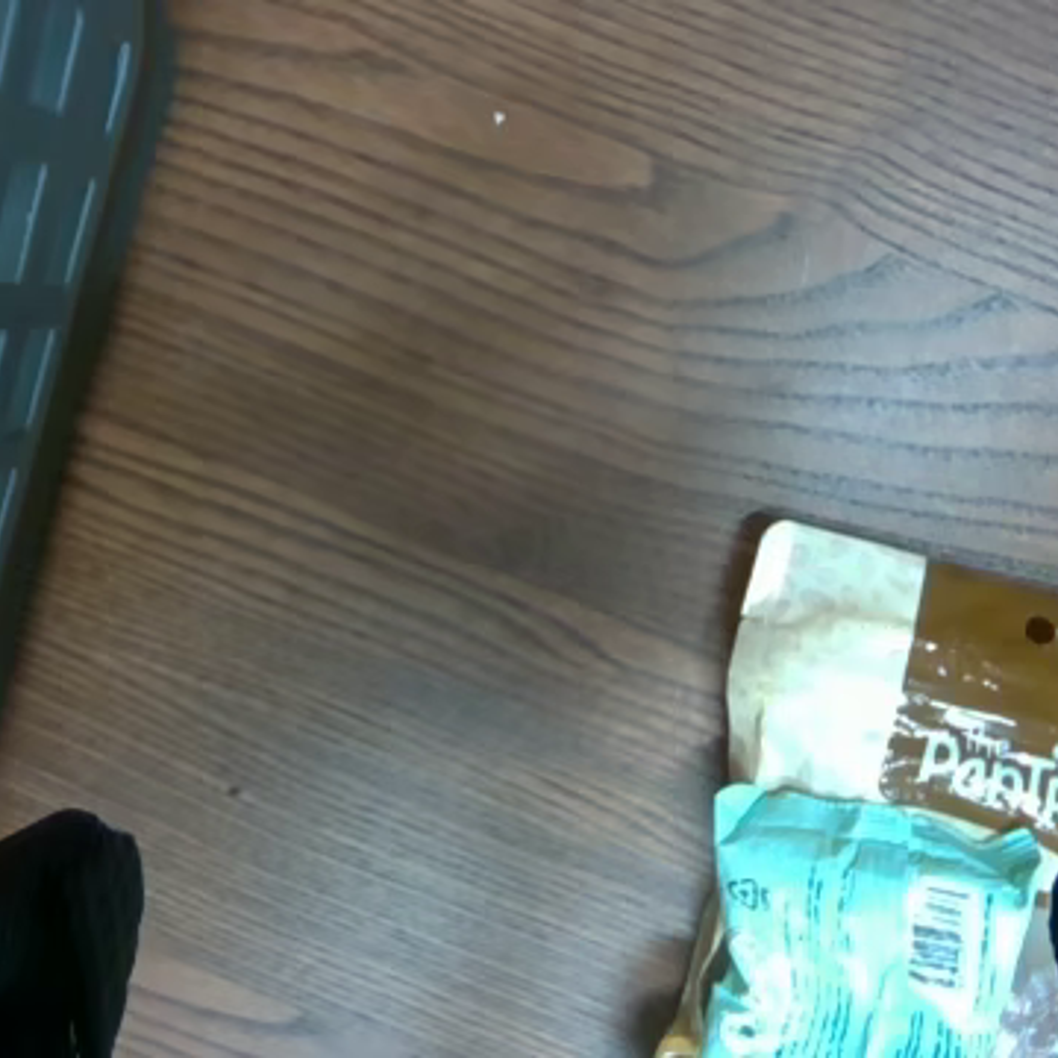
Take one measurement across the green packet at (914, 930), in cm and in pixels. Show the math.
True size ≈ 7.3 cm
Endpoints: (724, 920), (1023, 936)
Size in pixels = √((1023 − 724)² + (936 − 920)²) = 299 px
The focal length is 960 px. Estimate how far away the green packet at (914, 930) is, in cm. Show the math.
Depth = focal length × true size ÷ size in pixels = 960 × 7.3 ÷ 299 = 23.4 cm
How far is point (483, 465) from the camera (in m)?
0.273
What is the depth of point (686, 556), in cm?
27.3
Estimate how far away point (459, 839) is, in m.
0.293
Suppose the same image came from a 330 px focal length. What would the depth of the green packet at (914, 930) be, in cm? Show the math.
Depth = focal length × true size ÷ size in pixels = 330 × 7.3 ÷ 299 = 8.1 cm
